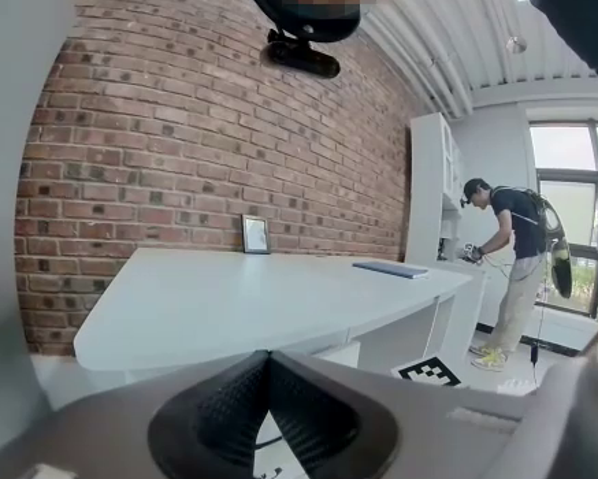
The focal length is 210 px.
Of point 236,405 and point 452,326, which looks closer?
point 236,405

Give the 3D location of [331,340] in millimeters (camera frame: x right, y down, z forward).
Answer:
(37, 105, 204)

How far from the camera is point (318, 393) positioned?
6.8 cm

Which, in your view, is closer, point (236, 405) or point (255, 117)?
point (236, 405)

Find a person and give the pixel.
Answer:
(524, 279)

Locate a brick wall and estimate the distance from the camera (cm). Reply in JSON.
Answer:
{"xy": [181, 115], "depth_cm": 57.0}

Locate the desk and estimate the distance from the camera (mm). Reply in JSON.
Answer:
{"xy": [234, 300], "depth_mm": 234}

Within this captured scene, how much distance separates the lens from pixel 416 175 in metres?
1.480

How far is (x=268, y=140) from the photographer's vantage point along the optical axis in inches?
31.25

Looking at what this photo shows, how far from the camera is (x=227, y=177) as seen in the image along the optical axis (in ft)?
2.295

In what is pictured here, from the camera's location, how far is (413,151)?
1496mm

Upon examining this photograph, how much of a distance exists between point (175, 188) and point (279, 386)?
678mm

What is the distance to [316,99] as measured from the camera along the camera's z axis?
3.090 feet

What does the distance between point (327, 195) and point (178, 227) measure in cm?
71.0

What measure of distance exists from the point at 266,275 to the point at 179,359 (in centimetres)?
29.6

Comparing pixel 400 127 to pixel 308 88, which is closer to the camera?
pixel 308 88

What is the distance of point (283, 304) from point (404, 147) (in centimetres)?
179.2

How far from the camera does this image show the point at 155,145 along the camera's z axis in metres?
0.529

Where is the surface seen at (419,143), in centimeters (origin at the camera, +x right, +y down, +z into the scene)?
(94.8, -74.9, 146.0)

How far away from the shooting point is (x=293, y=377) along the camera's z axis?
8.2 centimetres
